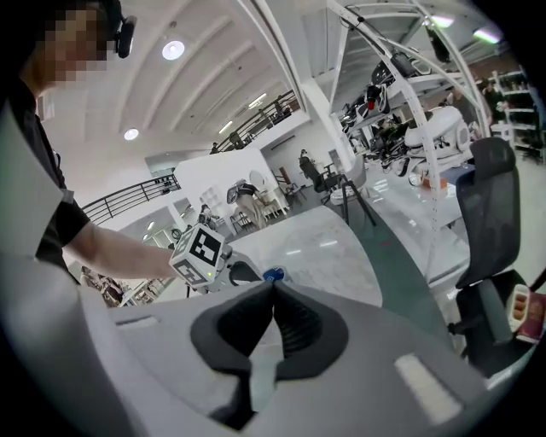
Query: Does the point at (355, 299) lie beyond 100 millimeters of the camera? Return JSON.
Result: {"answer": true}
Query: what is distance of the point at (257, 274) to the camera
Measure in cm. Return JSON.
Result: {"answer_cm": 29.7}
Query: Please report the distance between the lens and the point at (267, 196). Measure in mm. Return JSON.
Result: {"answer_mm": 3670}
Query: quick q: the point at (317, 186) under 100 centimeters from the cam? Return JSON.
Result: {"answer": false}
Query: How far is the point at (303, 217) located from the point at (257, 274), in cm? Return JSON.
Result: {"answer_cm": 48.1}
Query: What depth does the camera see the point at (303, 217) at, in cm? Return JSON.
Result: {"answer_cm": 70.6}
